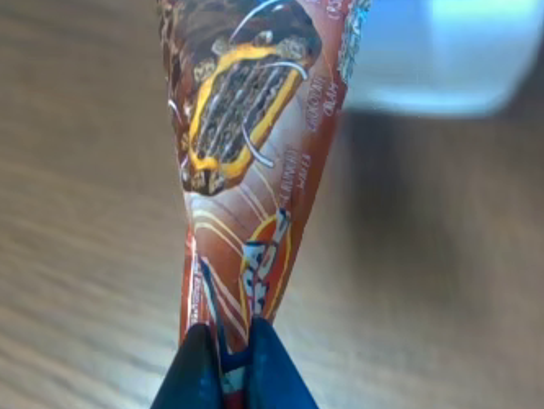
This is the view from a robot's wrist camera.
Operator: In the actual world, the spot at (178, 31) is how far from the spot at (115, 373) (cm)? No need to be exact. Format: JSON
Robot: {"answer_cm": 18}
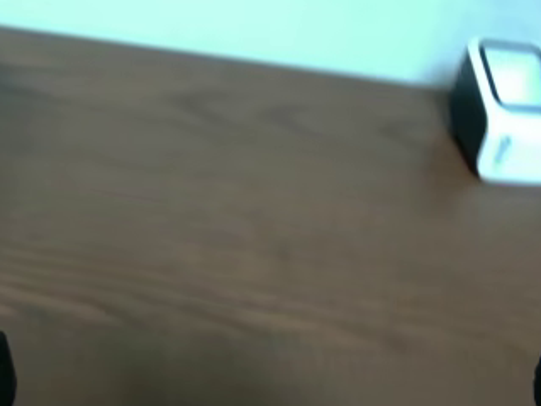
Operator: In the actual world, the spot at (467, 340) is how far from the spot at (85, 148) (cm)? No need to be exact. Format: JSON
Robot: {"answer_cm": 32}
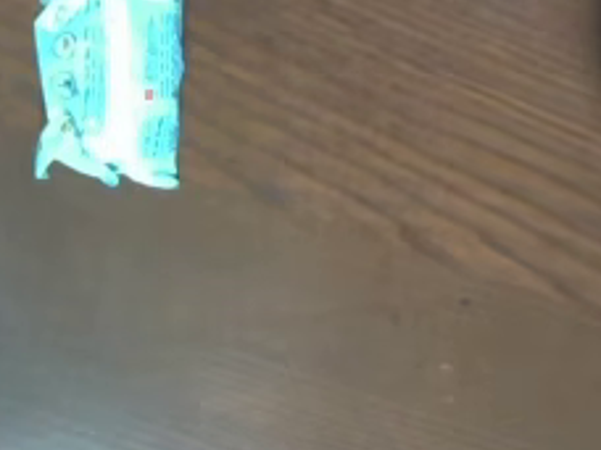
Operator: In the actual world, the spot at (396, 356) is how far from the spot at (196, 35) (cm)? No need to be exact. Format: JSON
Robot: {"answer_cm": 20}
